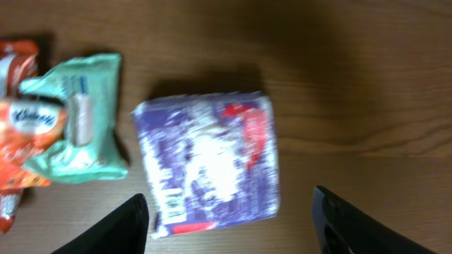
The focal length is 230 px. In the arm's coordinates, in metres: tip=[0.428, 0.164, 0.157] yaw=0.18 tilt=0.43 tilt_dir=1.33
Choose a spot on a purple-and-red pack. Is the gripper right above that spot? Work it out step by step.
Purple-and-red pack: pixel (206, 134)
Where the gripper would land: (202, 161)
Error right in the picture ≈ 0.003 m
Error up in the picture ≈ 0.024 m
Picture right, in the arm's axes = (cos(yaw), sin(yaw)) = (cos(0.18), sin(0.18)) = (0.984, 0.179)
Picture up, in the arm's axes = (-sin(yaw), cos(yaw)) = (-0.179, 0.984)
Move = error right × picture right + error up × picture up = 0.003 × (0.984, 0.179) + 0.024 × (-0.179, 0.984) = (-0.001, 0.024) m
Target = tip + move = (0.428, 0.164) + (-0.001, 0.024) = (0.427, 0.188) m
Length of the move = √((-0.001)² + 0.024²) = 0.024 m
Lined up (within 0.02 m)? 0.024 ≥ 0.02, so no
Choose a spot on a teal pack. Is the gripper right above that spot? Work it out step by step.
Teal pack: pixel (82, 159)
Where the gripper would land: (202, 161)
Error right in the picture ≈ -0.102 m
Error up in the picture ≈ 0.002 m
Picture right, in the arm's axes = (cos(yaw), sin(yaw)) = (cos(0.18), sin(0.18)) = (0.984, 0.179)
Picture up, in the arm's axes = (-sin(yaw), cos(yaw)) = (-0.179, 0.984)
Move = error right × picture right + error up × picture up = -0.102 × (0.984, 0.179) + 0.002 × (-0.179, 0.984) = (-0.101, -0.016) m
Target = tip + move = (0.428, 0.164) + (-0.101, -0.016) = (0.327, 0.148) m
Length of the move = √((-0.101)² + (-0.016)²) = 0.102 m
Lined up (within 0.02 m)? 0.102 ≥ 0.02, so no
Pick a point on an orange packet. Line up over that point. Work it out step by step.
Orange packet: pixel (32, 119)
Where the gripper would land: (202, 161)
Error right in the picture ≈ -0.142 m
Error up in the picture ≈ 0.036 m
Picture right, in the arm's axes = (cos(yaw), sin(yaw)) = (cos(0.18), sin(0.18)) = (0.984, 0.179)
Picture up, in the arm's axes = (-sin(yaw), cos(yaw)) = (-0.179, 0.984)
Move = error right × picture right + error up × picture up = -0.142 × (0.984, 0.179) + 0.036 × (-0.179, 0.984) = (-0.146, 0.010) m
Target = tip + move = (0.428, 0.164) + (-0.146, 0.010) = (0.282, 0.174) m
Length of the move = √((-0.146)² + 0.010²) = 0.146 m
Lined up to begin with (within 0.02 m)? 0.146 ≥ 0.02, so no
